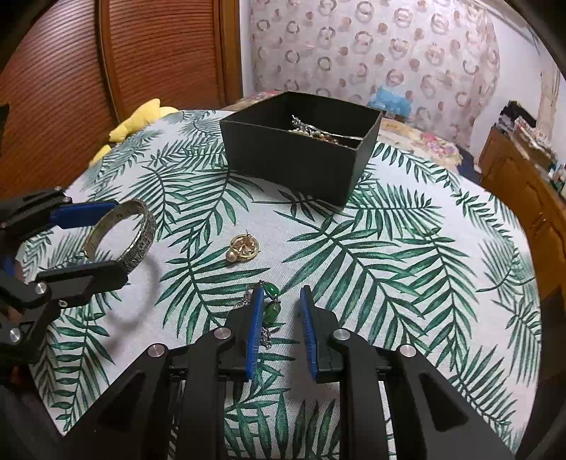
[request] Judge whether the surface at column 232, row 290 lies more than 4 inches away from the camera. (yes/no)
[reply] Yes
[request] Estimate depth: the leaf-print cloth at column 407, row 255. (in inches) Just the number.
[reply] 5.9
[request] What is the depth value of the surface at column 214, row 215? (in inches) Just the number.
[reply] 7.0
